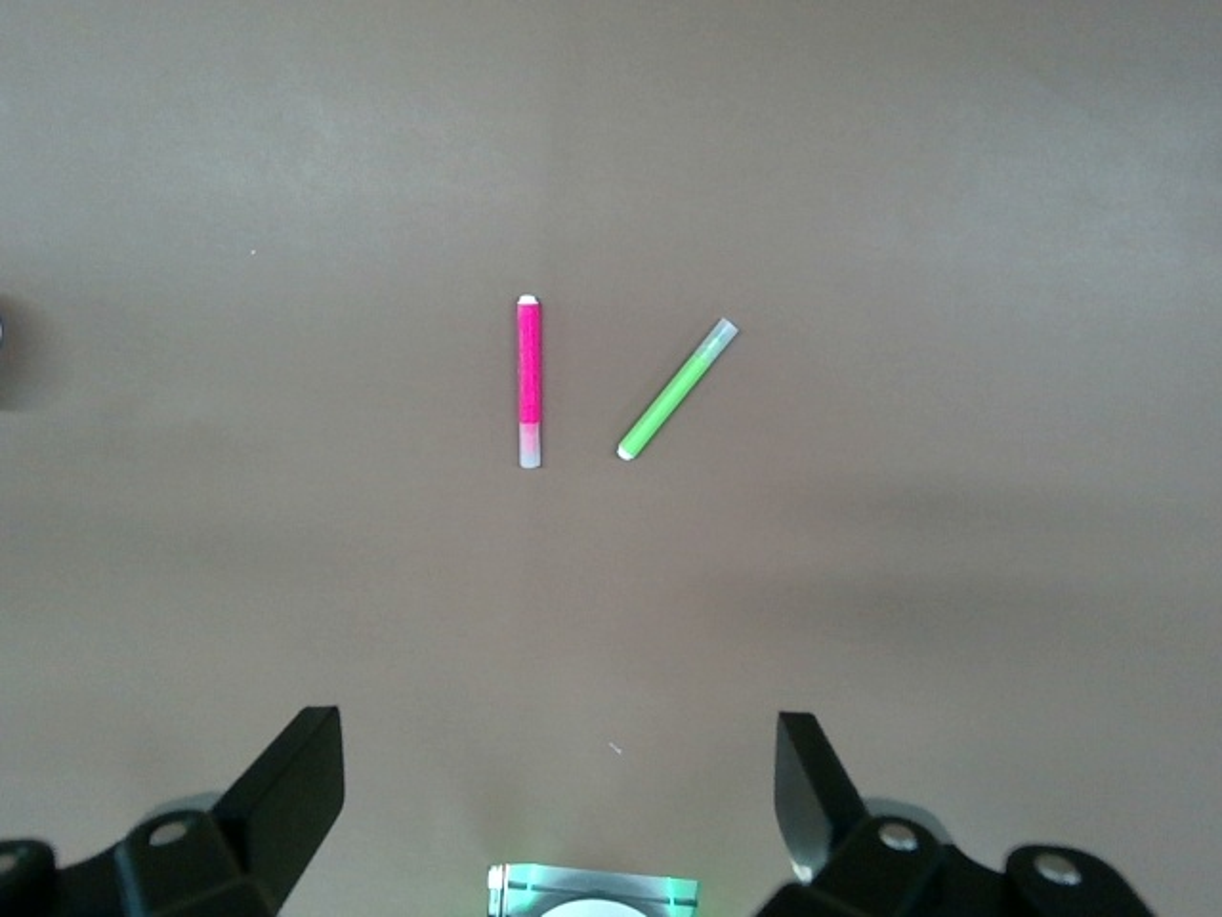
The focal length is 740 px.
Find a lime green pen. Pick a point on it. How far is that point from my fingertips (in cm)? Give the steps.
Where the fingertips would meet: pixel (567, 730), depth ≈ 16.4 cm
Lime green pen: pixel (711, 348), depth ≈ 56.0 cm
Ahead = object depth − fingertip depth = 56.0 − 16.4 = 39.6 cm
Right of the fingertips ≈ 8.3 cm
Down from the fingertips ≈ -14.5 cm
Distance = √(ahead² + right² + down²) = √(39.6² + 8.3² + (-14.5)²) = 43.0 cm
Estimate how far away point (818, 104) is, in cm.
52.8
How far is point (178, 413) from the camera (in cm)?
59.6
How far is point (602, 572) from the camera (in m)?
0.614
